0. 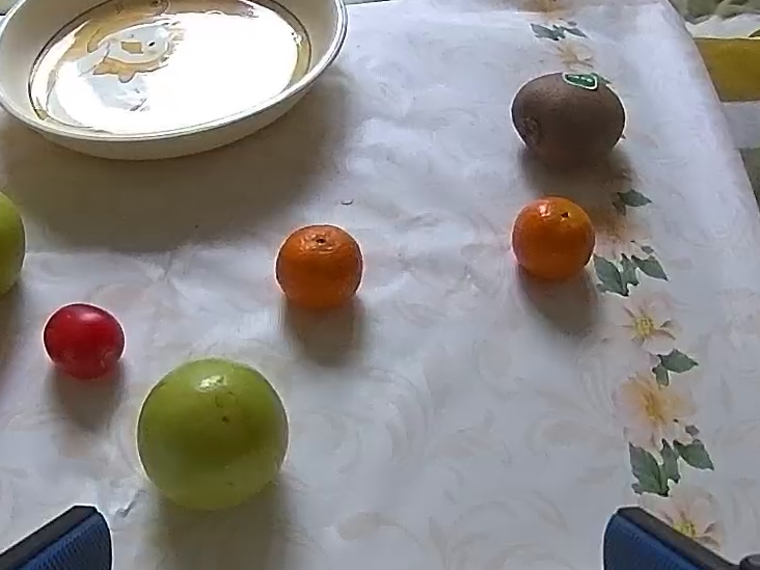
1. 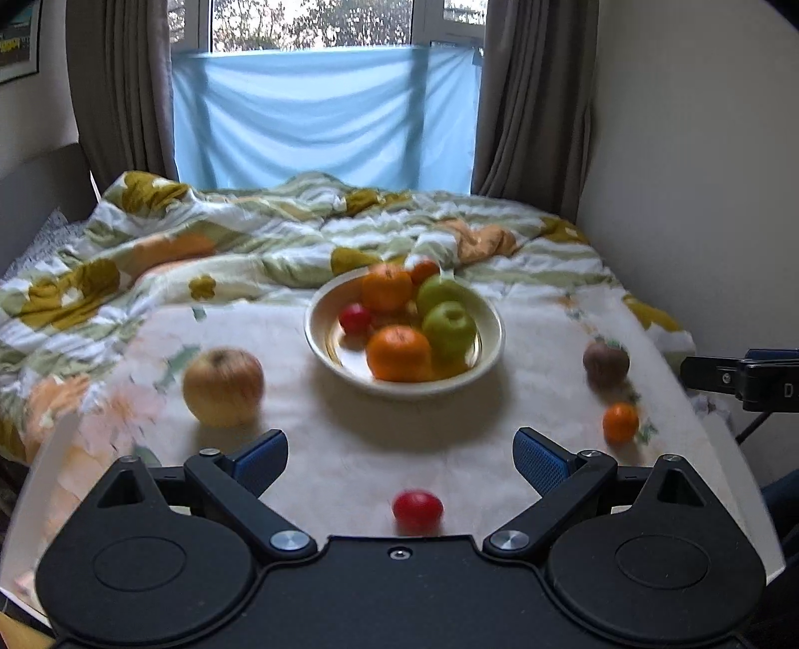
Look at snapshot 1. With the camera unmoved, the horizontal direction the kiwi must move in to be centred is left.
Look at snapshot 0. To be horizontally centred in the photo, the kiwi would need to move left.
